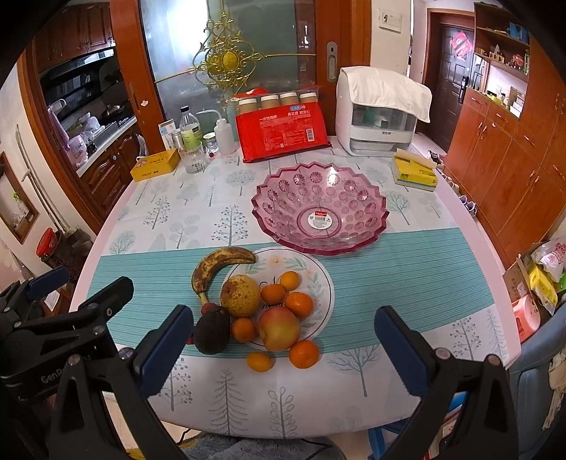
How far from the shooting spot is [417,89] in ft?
1.435

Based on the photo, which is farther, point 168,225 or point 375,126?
point 375,126

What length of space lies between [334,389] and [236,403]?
15.2cm

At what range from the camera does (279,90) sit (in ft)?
2.122

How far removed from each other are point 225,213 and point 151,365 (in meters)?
0.468

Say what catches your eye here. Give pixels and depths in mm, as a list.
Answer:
- floral plate (320,280): 388 mm
- avocado (212,332): 283 mm
- desk (407,283): 367 mm
- empty pink bowl (320,205): 502 mm
- pear (241,295): 316 mm
- small oranges (299,304): 322 mm

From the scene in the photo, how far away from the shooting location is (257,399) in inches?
10.38

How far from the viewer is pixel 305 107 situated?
1.884ft

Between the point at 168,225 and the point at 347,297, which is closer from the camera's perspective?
the point at 347,297

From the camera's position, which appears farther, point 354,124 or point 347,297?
point 354,124

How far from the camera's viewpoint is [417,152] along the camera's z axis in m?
0.674

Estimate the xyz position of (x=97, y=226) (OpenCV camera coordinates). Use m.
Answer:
(-1.261, -0.116, 1.060)

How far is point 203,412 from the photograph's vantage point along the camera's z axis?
24.7 centimetres

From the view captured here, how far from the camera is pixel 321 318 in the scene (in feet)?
1.123

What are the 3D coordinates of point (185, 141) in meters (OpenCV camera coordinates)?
(-0.349, -0.365, 0.649)

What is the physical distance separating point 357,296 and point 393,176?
413mm

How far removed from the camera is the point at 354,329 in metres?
0.325

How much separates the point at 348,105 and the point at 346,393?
26.80 inches
